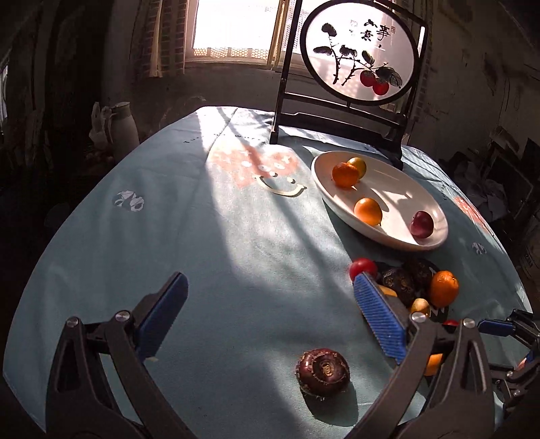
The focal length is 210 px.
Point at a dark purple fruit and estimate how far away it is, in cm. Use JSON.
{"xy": [323, 374], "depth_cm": 10.7}
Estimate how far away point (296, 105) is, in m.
0.974
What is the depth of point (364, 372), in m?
0.122
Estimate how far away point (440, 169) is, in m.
0.540
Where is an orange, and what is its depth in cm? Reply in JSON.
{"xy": [346, 176], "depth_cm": 30.5}
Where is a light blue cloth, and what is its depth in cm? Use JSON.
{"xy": [265, 261], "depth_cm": 19.9}
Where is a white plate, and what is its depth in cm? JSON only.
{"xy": [400, 197], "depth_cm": 33.9}
